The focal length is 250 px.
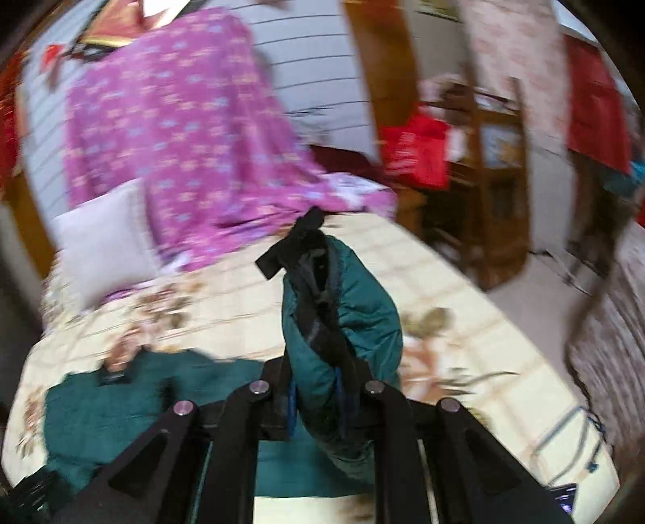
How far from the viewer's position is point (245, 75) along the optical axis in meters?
0.61

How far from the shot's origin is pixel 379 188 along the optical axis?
806 millimetres

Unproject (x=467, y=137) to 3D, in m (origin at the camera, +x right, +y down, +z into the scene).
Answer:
(0.574, -0.507, 0.670)

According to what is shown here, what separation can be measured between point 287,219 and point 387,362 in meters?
0.76

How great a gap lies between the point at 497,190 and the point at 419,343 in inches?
32.61

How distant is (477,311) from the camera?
0.32 meters

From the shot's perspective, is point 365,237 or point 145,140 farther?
point 145,140

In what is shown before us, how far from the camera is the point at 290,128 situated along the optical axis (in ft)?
2.53

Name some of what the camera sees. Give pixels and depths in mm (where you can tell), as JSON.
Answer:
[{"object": "jacket", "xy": [343, 319]}, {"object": "bedspread", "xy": [464, 290], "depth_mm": 360}, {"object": "black strap", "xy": [294, 242]}]

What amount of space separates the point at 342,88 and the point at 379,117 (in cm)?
21.9

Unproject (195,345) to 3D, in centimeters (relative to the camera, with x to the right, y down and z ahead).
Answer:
(-20.9, 12.7, 39.9)

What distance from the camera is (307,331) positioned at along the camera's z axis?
0.306ft

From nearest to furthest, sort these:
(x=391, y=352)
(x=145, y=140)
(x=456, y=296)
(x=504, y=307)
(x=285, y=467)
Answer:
(x=391, y=352) → (x=285, y=467) → (x=456, y=296) → (x=145, y=140) → (x=504, y=307)

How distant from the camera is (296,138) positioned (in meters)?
0.79

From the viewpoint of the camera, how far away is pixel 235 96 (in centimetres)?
65.9

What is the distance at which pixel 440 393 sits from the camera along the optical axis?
241 mm

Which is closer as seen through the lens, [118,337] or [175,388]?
[175,388]

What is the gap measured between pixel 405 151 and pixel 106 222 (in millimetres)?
1149
